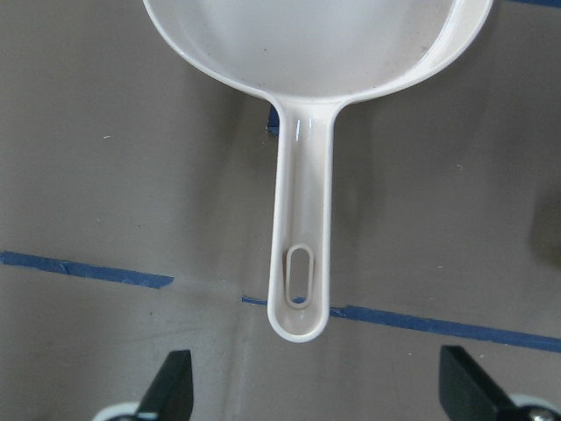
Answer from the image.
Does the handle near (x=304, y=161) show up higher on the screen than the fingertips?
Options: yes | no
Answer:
yes
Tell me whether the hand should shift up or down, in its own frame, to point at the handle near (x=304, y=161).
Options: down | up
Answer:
up
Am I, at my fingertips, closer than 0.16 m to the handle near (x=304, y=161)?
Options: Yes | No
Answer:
Yes
